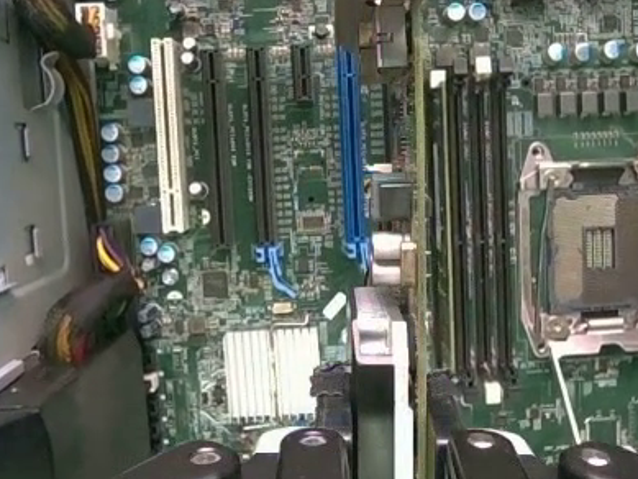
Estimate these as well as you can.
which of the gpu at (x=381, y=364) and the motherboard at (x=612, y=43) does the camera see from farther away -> motherboard
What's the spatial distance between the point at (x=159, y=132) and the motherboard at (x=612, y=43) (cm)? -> 20.8
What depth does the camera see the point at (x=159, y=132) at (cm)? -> 28.4
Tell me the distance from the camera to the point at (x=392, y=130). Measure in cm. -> 29.4
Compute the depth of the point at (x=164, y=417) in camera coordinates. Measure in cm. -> 31.6
